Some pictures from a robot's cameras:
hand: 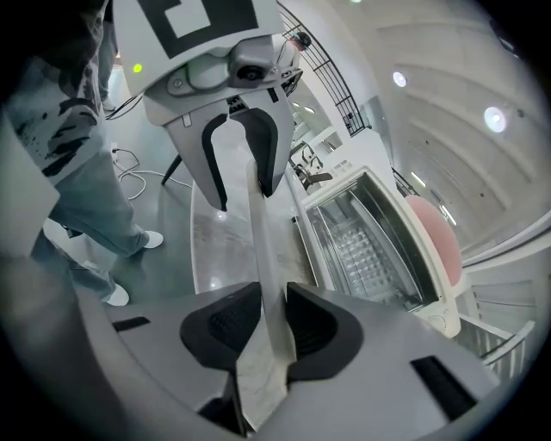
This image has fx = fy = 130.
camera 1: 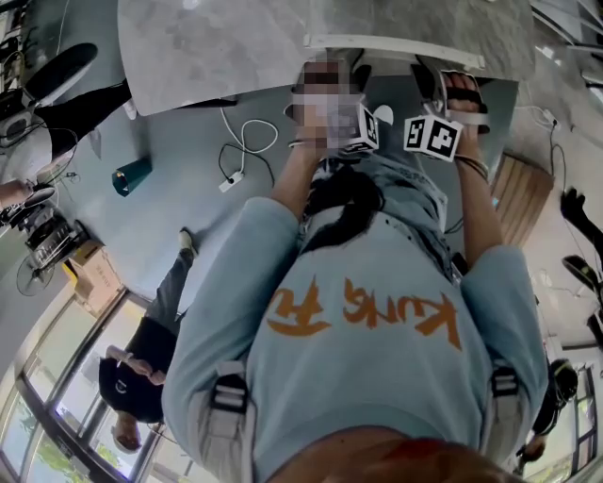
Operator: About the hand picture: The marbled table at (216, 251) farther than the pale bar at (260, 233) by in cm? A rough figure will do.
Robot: 3 centimeters
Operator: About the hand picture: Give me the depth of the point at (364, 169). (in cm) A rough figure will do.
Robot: 27 centimeters
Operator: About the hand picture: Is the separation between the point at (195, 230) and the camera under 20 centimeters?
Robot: yes
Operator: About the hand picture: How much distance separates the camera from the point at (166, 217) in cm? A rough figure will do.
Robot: 72 centimeters
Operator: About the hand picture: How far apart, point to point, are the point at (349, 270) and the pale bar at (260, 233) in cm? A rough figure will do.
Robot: 45 centimeters
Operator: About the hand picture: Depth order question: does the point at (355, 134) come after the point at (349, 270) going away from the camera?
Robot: yes
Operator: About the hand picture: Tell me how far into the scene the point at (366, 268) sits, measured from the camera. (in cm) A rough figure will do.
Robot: 39 centimeters
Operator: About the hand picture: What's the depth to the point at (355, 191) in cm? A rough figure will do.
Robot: 32 centimeters
